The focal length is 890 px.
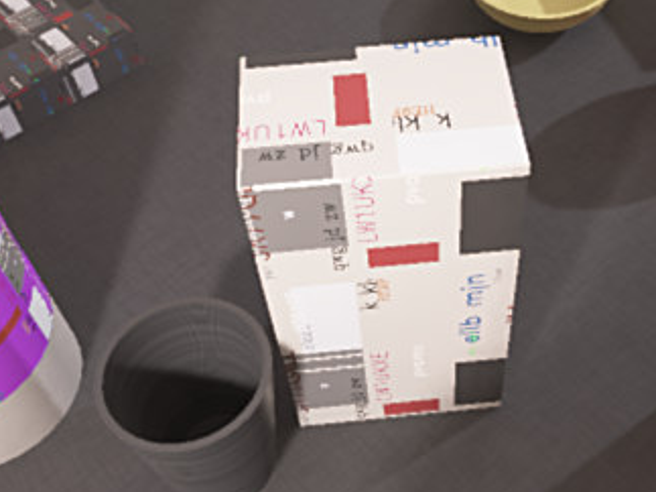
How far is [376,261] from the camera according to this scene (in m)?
0.309

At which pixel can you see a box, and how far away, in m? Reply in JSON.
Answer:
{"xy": [384, 222], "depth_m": 0.292}

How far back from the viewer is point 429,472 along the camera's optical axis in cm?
38.4

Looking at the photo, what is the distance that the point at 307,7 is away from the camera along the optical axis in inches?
23.16

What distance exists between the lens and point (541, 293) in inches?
17.11

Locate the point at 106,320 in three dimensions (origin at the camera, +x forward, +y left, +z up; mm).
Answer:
(451, 108, -37)

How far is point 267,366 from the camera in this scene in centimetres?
33.3

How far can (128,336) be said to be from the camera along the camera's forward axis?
13.83 inches

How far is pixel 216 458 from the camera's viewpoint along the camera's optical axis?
33.0 centimetres

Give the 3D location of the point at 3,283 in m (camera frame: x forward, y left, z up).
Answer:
(0.358, 0.125, -0.015)

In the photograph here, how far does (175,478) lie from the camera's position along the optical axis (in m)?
0.348
